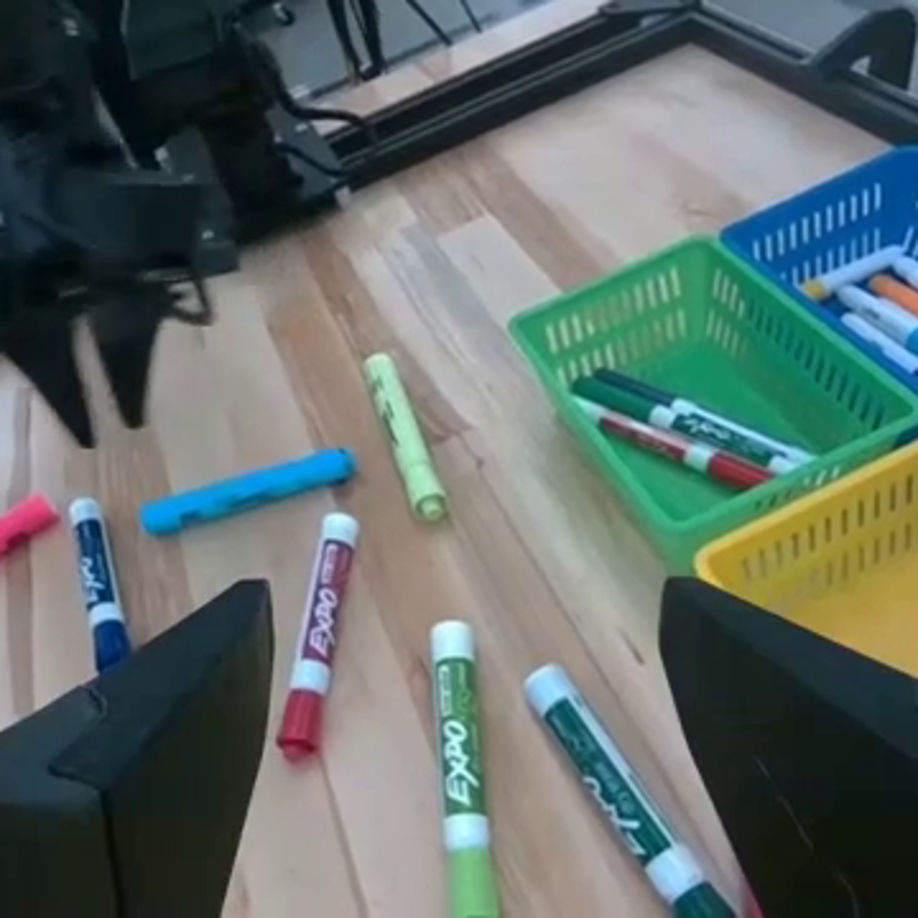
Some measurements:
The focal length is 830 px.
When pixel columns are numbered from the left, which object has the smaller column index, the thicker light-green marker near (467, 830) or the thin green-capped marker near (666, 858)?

the thicker light-green marker

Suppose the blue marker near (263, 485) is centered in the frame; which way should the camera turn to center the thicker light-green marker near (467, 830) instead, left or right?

right

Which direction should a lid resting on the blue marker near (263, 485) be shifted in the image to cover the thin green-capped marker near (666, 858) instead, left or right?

right

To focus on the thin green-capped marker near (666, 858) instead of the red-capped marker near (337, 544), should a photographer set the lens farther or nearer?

nearer

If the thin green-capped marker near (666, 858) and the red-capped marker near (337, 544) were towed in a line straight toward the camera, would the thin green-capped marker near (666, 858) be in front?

yes

